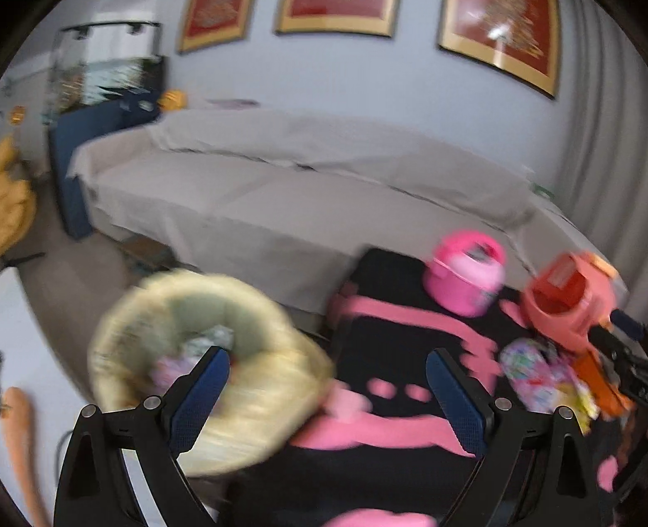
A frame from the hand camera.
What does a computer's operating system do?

It manages the computer's hardware and lets other programs run on it.

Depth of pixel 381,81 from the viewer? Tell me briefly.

The distance between the lens and pixel 381,81 is 41.4in.

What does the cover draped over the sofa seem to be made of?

It seems to be made of light-coloured fabric.

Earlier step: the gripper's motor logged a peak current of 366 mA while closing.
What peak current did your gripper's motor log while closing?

366 mA

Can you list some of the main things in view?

Sofa, framed pictures, lined bin, pink container, black and pink cloth, curtain

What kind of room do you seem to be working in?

It looks like a living room, with a covered sofa against a wall.

